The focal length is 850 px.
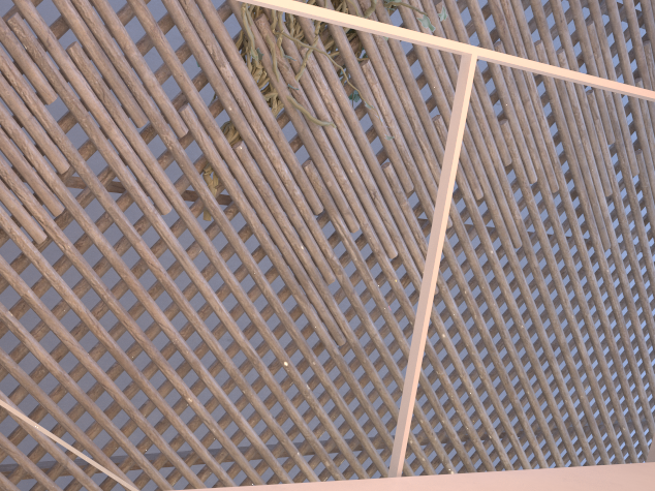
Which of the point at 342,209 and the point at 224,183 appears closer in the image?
the point at 224,183

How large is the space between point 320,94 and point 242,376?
0.82 meters

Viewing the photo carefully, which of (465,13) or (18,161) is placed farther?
(465,13)

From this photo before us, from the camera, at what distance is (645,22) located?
11.7ft

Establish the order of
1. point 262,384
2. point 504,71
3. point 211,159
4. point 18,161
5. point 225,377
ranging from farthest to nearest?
point 225,377
point 504,71
point 262,384
point 211,159
point 18,161

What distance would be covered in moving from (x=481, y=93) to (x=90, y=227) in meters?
1.42

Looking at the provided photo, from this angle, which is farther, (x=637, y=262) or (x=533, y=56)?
(x=637, y=262)

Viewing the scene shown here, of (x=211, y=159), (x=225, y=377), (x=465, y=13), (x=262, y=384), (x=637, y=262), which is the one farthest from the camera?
(x=465, y=13)

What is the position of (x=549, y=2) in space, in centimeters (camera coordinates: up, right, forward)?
(74, 72, 333)

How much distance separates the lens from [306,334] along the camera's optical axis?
283cm

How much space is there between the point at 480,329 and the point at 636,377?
1105mm

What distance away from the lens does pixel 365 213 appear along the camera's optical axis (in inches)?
112

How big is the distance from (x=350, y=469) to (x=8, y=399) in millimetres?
1323

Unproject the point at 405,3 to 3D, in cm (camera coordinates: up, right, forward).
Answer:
(62, 20, 274)

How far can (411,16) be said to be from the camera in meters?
2.87

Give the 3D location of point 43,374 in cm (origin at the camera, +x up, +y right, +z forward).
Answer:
(-33, -77, 229)

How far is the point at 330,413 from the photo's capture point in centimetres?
295

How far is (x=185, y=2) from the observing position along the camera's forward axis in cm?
241

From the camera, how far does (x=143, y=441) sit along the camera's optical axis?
2.50m

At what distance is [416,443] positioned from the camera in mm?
3134

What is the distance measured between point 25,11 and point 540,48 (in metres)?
1.74

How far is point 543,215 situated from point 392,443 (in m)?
2.44

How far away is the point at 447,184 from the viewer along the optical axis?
3.51 ft
